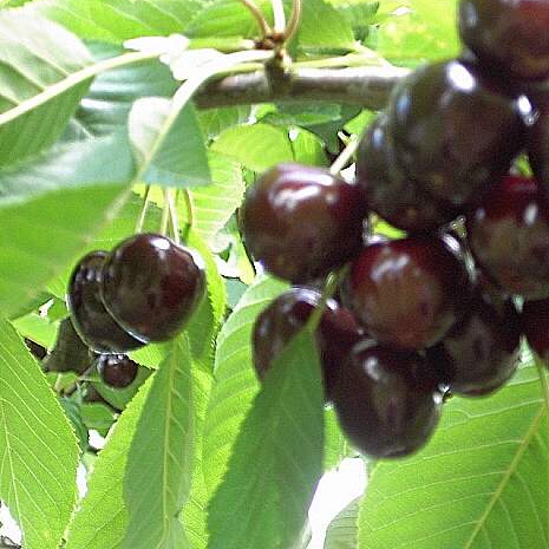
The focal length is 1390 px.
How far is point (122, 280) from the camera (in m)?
0.312
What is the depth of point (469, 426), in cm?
35.6
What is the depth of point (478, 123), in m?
0.245
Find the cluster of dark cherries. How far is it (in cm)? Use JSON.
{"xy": [134, 300], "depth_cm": 31.0}
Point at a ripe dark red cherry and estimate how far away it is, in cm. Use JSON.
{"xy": [453, 130], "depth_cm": 24.5}
